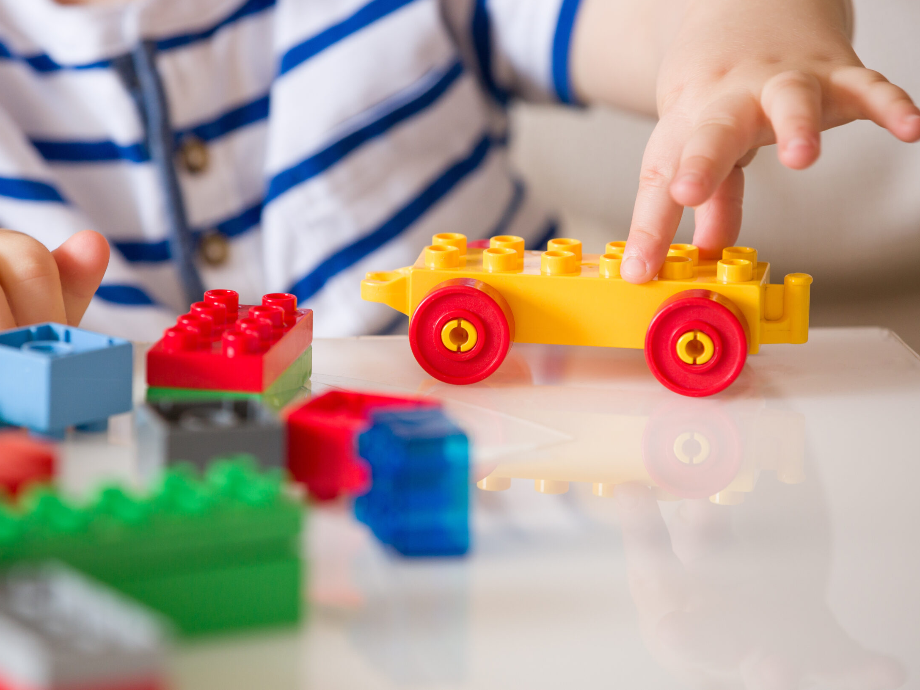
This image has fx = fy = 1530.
Input: Give me the depth of the translucent green brick seen at column 270, row 396.
[a] 401 mm [b] 238 mm
Output: a
Input: How far apart, point to point, are the spot at pixel column 119, row 434 and the green lego brick seen at column 225, row 596?
[a] 210 mm [b] 109 mm
Output: b
Input: Distance from camera: which is greater, the green lego brick seen at column 225, row 596 or the yellow lego car?
[a] the green lego brick [b] the yellow lego car
Output: b
Input: Between the spot at pixel column 475, row 294 and the gray lego brick seen at column 208, row 432, which is nearer the lens?
[a] the gray lego brick seen at column 208, row 432 [b] the spot at pixel column 475, row 294
Output: a
